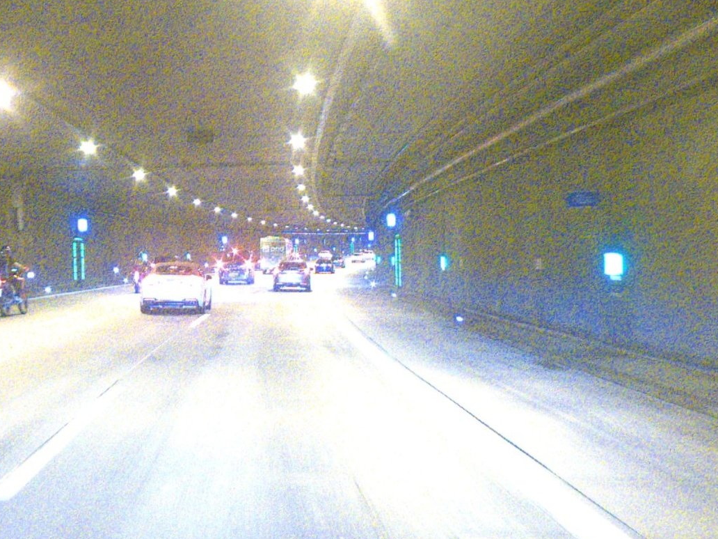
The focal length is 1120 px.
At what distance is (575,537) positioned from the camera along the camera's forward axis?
21.2ft

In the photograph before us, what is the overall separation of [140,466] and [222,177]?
43.6 meters

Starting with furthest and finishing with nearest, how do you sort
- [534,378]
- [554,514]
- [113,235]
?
[113,235] → [534,378] → [554,514]

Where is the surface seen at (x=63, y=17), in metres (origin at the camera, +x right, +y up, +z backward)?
(-4.51, 3.68, -16.84)

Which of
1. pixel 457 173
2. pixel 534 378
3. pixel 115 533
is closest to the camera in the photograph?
pixel 115 533

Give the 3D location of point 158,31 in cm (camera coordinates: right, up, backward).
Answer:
(-329, 373, -1827)

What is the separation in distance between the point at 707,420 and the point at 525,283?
44.0 ft

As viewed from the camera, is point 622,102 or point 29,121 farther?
point 29,121

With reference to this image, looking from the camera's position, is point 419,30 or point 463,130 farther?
point 463,130

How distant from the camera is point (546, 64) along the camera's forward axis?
1947cm

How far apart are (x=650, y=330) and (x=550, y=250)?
18.9 feet

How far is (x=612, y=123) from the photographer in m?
18.3

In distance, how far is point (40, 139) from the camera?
33.3 m

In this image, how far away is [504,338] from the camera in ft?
72.9

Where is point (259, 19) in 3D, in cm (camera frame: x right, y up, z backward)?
(-158, 379, -1777)

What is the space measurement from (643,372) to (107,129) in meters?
20.3

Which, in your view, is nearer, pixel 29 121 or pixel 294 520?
pixel 294 520

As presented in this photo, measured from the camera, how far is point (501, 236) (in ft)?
89.4

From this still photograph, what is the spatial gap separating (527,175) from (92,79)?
9370 millimetres

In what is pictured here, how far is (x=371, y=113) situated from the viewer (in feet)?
98.9

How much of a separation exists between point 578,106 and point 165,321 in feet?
37.8

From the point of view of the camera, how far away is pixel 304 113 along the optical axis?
29619 millimetres

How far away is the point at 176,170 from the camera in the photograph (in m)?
46.1
